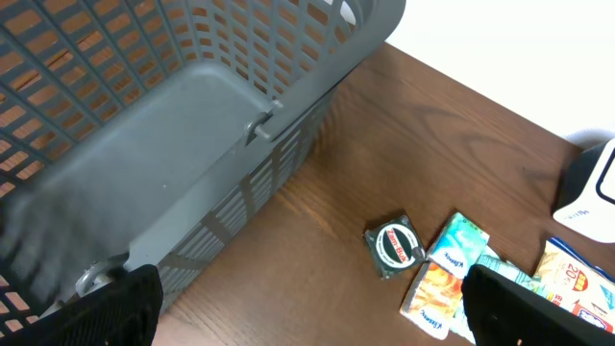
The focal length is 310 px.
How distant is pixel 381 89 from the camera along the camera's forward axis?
0.518 m

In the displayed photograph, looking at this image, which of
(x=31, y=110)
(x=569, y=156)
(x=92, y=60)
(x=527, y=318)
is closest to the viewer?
(x=527, y=318)

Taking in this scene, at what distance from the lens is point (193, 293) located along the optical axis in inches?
14.97

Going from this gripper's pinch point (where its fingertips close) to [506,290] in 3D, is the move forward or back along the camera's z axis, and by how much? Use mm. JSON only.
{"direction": "back", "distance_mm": 21}

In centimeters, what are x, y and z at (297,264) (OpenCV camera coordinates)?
(-1.6, 11.8, 40.4)

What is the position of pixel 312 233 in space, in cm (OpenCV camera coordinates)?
(0.4, 8.0, 42.0)

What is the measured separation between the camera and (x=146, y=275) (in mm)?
92

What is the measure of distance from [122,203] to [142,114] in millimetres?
127

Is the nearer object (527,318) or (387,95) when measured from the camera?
(527,318)

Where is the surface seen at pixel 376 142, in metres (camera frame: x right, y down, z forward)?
(0.101, -0.047, 0.480)

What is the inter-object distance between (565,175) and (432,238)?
10.00 inches

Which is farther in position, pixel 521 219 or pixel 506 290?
pixel 521 219

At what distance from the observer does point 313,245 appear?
414 mm

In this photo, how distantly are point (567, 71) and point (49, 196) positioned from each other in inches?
27.82

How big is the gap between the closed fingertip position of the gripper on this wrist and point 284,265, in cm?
32.0

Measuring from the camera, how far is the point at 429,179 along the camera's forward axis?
46.4cm

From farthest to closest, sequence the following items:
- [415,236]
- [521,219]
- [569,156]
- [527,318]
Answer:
[569,156] > [521,219] > [415,236] > [527,318]

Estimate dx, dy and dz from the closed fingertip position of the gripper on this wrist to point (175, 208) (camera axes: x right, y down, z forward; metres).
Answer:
(-0.062, -0.018, 0.049)

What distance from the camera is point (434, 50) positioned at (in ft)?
1.705

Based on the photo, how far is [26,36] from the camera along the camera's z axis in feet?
0.911

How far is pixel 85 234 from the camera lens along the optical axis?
373 mm

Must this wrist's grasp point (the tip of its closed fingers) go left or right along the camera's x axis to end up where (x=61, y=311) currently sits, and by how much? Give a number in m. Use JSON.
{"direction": "left", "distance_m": 0.054}

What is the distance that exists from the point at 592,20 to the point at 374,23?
0.364m

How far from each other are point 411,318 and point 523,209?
9.67 inches

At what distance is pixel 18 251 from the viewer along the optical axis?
1.173ft

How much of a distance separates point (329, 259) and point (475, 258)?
185 mm

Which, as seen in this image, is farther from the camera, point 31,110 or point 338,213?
point 338,213
